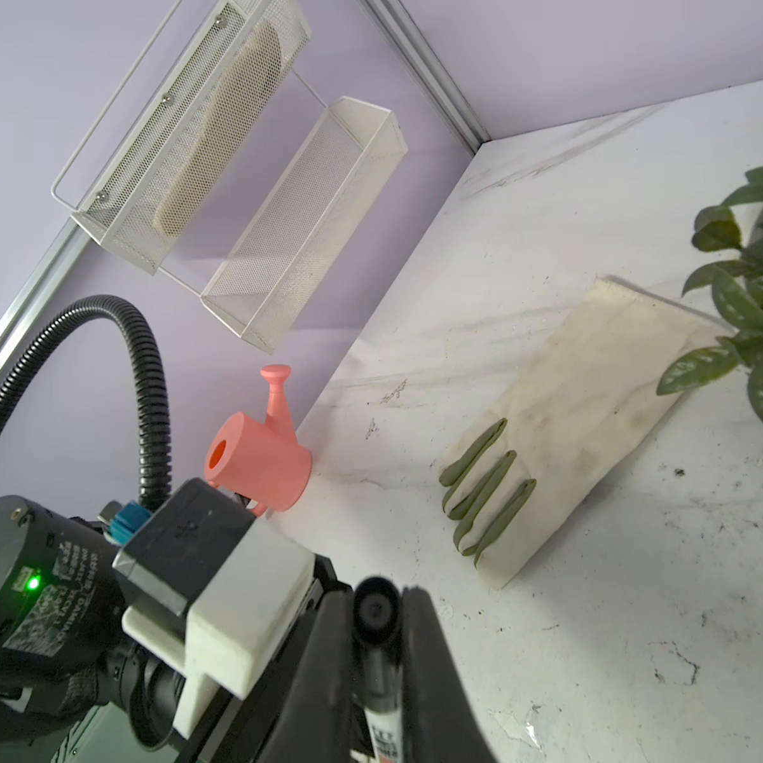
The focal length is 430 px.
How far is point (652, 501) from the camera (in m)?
0.291
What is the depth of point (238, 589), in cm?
11.0
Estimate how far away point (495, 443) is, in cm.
39.4
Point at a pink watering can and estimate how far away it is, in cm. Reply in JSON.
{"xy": [259, 462], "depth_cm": 57.4}
